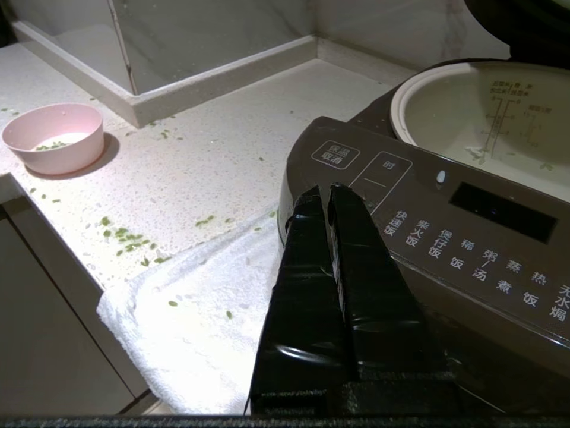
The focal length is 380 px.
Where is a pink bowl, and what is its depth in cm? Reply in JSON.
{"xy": [68, 123], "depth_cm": 55.6}
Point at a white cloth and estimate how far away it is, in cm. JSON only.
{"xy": [189, 345], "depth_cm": 32.5}
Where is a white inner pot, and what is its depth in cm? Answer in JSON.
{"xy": [561, 129], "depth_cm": 37.5}
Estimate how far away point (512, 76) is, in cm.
36.3
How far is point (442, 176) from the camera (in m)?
0.19
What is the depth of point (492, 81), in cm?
36.6
